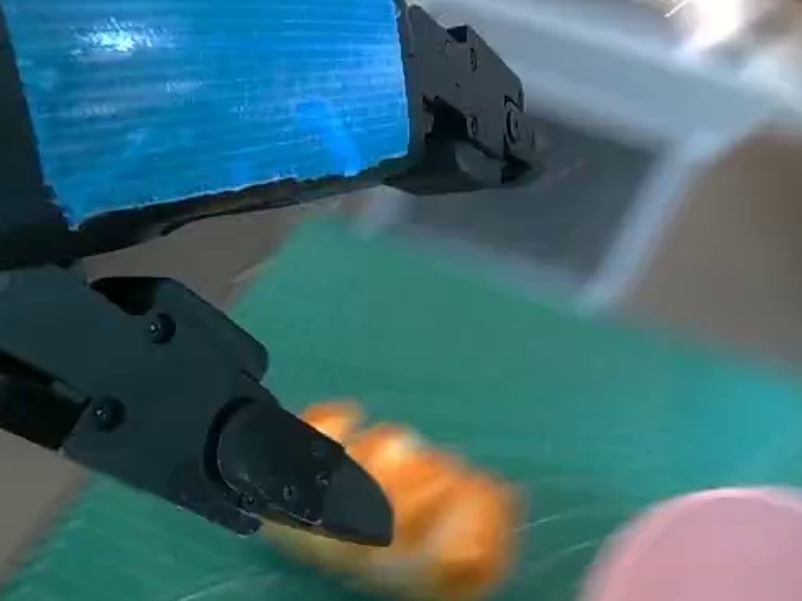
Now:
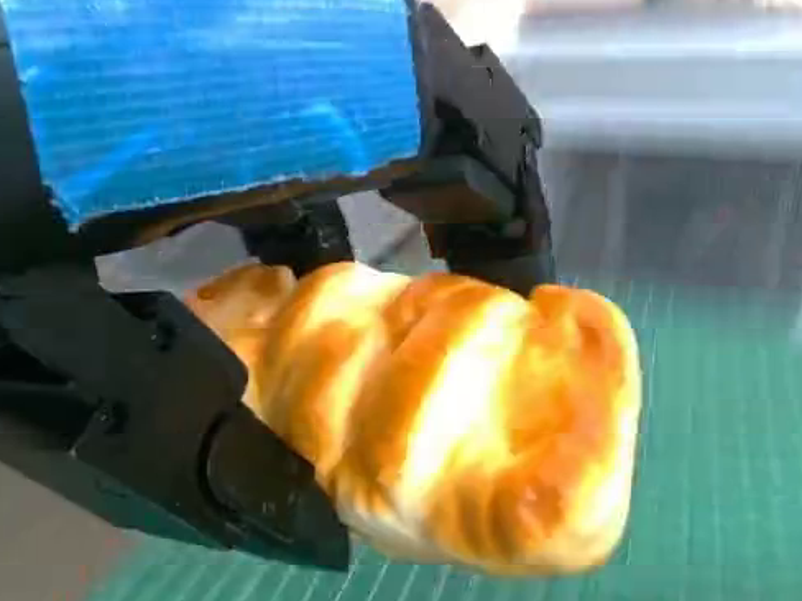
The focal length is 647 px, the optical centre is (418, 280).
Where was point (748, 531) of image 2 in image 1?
[573, 431]
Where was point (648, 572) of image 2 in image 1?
[511, 449]
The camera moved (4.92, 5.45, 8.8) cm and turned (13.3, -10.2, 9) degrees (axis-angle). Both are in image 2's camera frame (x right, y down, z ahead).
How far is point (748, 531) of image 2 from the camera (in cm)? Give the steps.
Match in image 1: (573, 431)
Lens distortion: small
Without the rotation = (573, 431) rotated by (-13.3, 10.2, -9) degrees = (760, 577)
Disparity in y = 577 − 531 = 46 px
Pixels from centre = 577 − 280 = 297 px
Depth = (focal length × move down − pixels from centre × move ahead) / disparity = (647 × 5.45 − 297 × 8.8) / 46 = (3526.15 − 2613.6) / 46 = 912.55 / 46 = 19.8 cm
